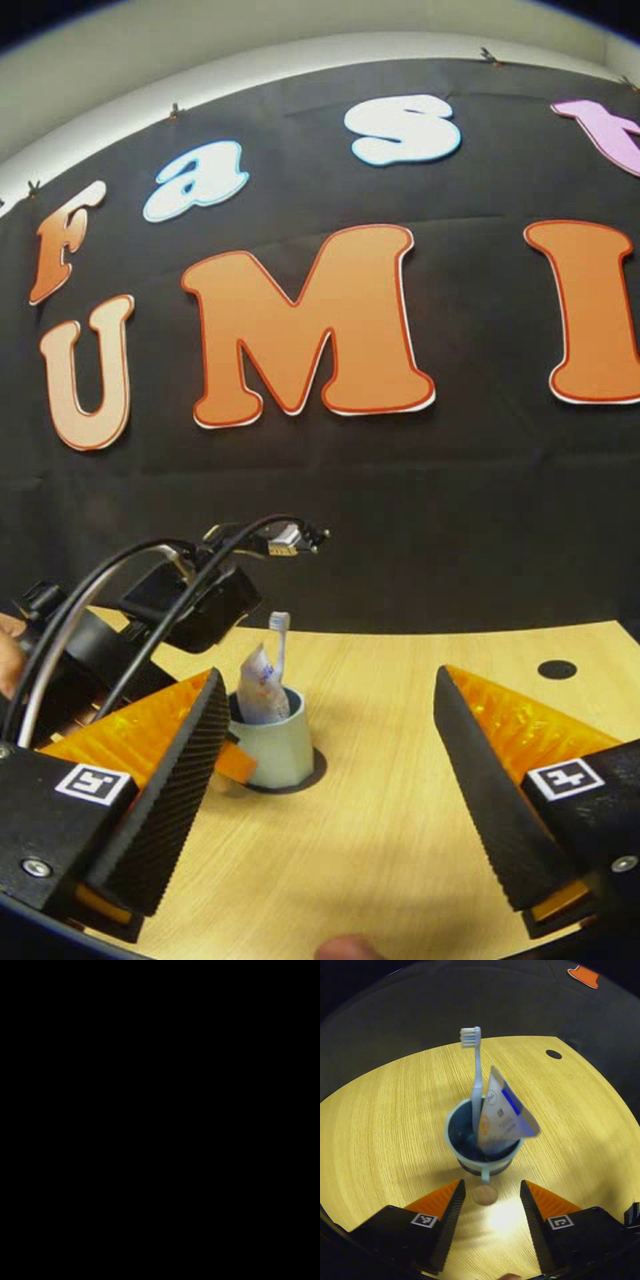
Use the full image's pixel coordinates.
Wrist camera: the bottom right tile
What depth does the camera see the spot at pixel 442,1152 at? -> 28.1 cm
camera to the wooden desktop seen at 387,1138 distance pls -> 30.1 cm
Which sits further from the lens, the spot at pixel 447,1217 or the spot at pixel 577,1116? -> the spot at pixel 577,1116
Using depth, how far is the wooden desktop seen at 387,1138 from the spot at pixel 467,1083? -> 26.3 cm
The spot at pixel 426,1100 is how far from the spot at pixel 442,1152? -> 15.6 cm
